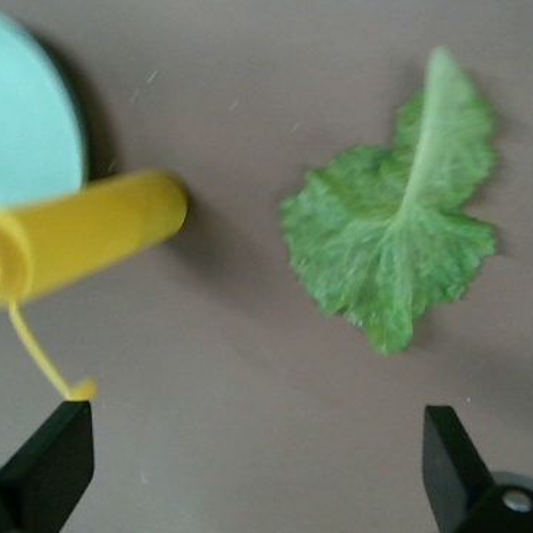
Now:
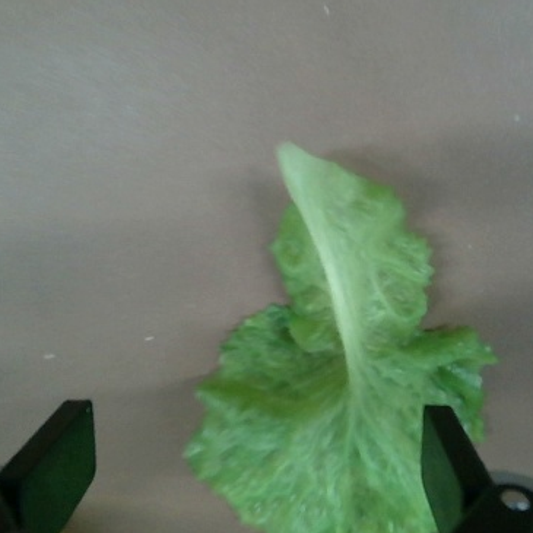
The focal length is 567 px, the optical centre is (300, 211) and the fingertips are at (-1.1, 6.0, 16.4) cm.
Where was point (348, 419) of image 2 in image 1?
[385, 233]
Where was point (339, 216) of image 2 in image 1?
[446, 109]
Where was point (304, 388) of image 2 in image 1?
[370, 205]
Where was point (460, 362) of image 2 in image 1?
[471, 243]
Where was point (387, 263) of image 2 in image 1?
[460, 154]
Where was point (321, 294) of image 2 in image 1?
[411, 152]
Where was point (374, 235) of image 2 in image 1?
[462, 132]
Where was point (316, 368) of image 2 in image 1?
[383, 197]
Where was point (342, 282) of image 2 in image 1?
[426, 148]
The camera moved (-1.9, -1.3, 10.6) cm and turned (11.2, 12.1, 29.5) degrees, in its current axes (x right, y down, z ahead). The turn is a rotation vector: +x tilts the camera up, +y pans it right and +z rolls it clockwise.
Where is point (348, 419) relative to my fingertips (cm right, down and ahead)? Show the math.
Same point in image 1: (385, 233)
Lens distortion: small
Corrected for the turn = (385, 233) rotated by (-11.2, -12.1, -29.5) degrees = (298, 326)
Parallax in y = 326 - 419 = -93 px
Pixels from centre = 326 - 211 = 115 px
Depth = (focal length * move down - pixels from centre * move ahead) / parallax = (567 * (-1.3) - 115 * 10.6) / (-93) = (-737.1 - 1219) / (-93) = -1956.1 / (-93) = 21.0 cm
Right of the camera = (x - centre x) * depth / focal length = (348 - 300) * 21.0 / 567 = 1.8 cm
Down from the camera = (y - centre y) * depth / focal length = (419 - 211) * 21.0 / 567 = 7.7 cm
From the fingertips = (right, down, depth) - fingertips = (1.8, 7.7, 21.0) - (-1.1, 6.0, 16.4) = (2.9, 1.7, 4.6) cm
Between the fingers? no
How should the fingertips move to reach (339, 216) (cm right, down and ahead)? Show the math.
Same point in image 1: (446, 109)
Lens distortion: small
Corrected for the turn = (446, 109) rotated by (-11.2, -12.1, -29.5) degrees = (288, 191)
Parallax in x = 288 - 339 = -51 px
Pixels from centre = 288 - 300 = -12 px
Depth = (focal length * move right - pixels from centre * move ahead) / parallax = (567 * (-1.9) - (-12) * 10.6) / (-51) = (-1077.3 - (-127.2)) / (-51) = -950.1 / (-51) = 18.6 cm
Right of the camera = (x - centre x) * depth / focal length = (339 - 300) * 18.6 / 567 = 1.3 cm
Down from the camera = (y - centre y) * depth / focal length = (216 - 211) * 18.6 / 567 = 0.2 cm
From the fingertips = (right, down, depth) - fingertips = (1.3, 0.2, 18.6) - (-1.1, 6.0, 16.4) = (2.4, -5.8, 2.2) cm
Between the fingers? no
